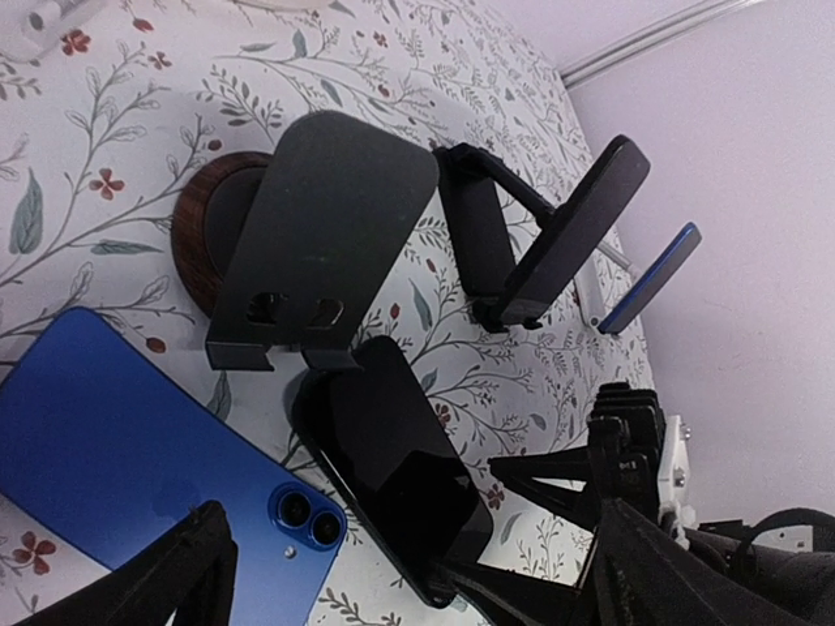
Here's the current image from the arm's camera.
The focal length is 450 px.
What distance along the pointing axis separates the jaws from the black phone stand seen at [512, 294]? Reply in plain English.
Counting only the direction the gripper points, the black phone stand seen at [512, 294] is ahead of the jaw tips by 7.4 in.

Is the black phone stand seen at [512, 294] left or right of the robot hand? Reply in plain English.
The black phone stand seen at [512, 294] lies to the gripper's right.

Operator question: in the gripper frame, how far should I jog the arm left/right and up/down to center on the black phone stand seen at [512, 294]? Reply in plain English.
The in-plane displacement from the gripper axis to the black phone stand seen at [512, 294] amounts to 2.4 in right and 0.9 in down.

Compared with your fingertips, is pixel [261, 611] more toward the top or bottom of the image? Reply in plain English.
Pixel [261, 611] is nearer the bottom of the image than the fingertips.

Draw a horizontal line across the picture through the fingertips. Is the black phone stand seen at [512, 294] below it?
No.

